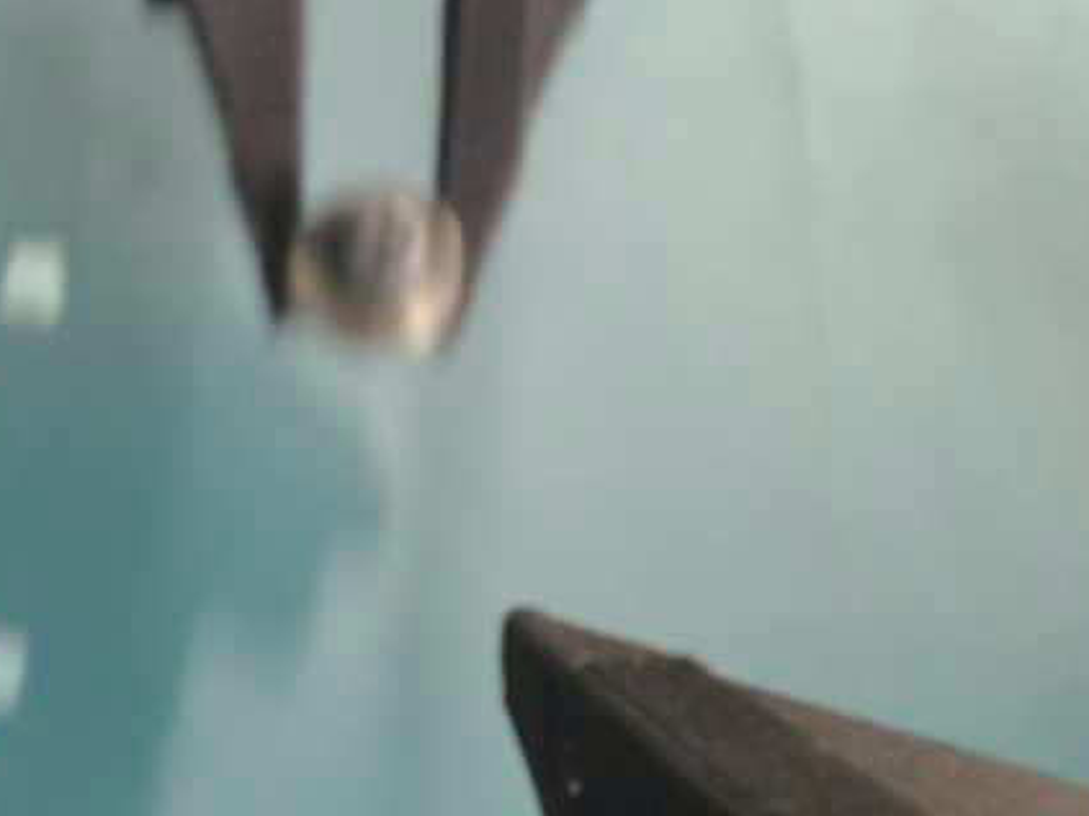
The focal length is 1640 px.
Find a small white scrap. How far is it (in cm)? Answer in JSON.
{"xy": [37, 261], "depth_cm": 34.9}
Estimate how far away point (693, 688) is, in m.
0.119
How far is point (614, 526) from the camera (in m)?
0.355
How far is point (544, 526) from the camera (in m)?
0.350
